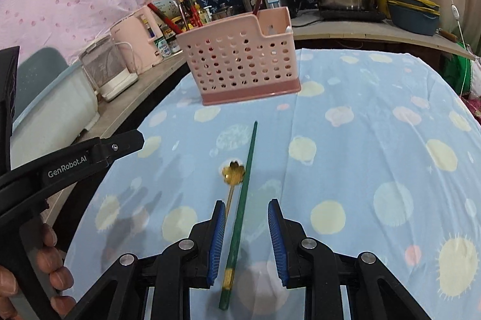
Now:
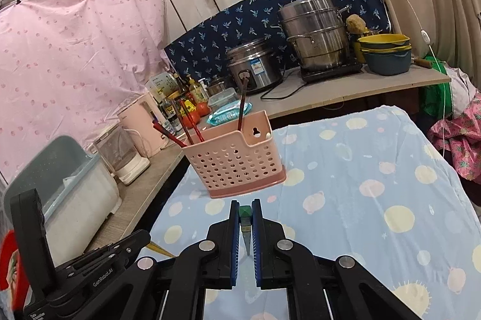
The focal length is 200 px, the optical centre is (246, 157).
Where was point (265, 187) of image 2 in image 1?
[275, 96]
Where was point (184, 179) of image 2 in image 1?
[174, 90]
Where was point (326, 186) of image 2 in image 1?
[353, 103]
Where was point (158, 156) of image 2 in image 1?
[149, 72]
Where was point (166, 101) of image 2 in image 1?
[166, 25]
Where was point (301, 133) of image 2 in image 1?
[318, 54]
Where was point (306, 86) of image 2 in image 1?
[323, 22]
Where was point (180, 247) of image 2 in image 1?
[155, 161]
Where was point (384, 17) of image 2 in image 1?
out of view
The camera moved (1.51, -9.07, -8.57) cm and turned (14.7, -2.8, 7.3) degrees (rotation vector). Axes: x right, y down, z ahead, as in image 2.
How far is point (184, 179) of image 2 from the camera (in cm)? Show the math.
Match in image 1: (174, 90)
Lens distortion: too large to triangulate
Depth by eye ~ 58.8 cm
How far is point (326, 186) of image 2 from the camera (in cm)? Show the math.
Match in image 1: (353, 103)
Lens distortion: too large to triangulate
Depth by eye ~ 35.5 cm
